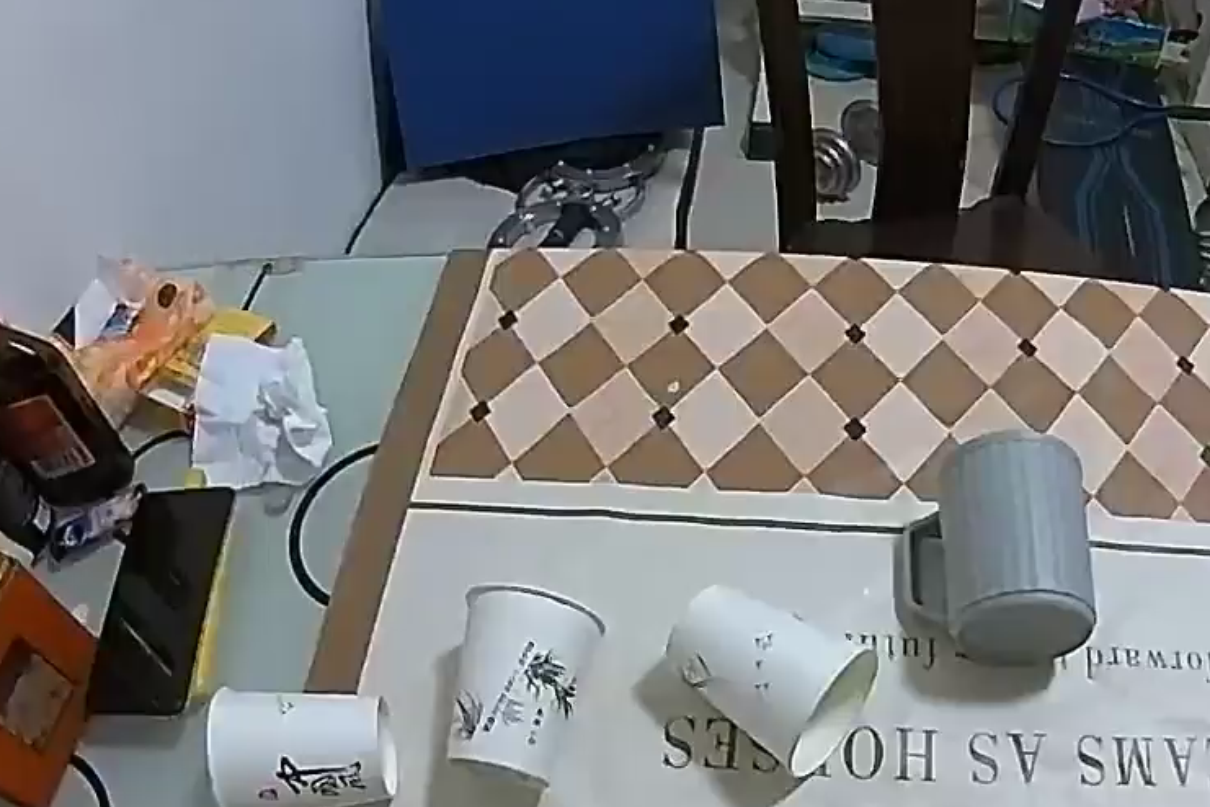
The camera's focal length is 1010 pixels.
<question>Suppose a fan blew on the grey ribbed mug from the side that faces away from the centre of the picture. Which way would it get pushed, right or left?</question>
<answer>left</answer>
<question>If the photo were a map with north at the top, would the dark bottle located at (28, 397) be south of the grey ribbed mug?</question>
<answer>no</answer>
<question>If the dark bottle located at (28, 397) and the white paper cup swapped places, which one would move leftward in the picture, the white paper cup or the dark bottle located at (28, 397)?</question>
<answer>the white paper cup</answer>
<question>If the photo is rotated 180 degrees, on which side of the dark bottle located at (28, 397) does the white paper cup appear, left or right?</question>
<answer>left</answer>
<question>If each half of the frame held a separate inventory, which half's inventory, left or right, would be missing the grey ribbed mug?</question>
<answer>left</answer>
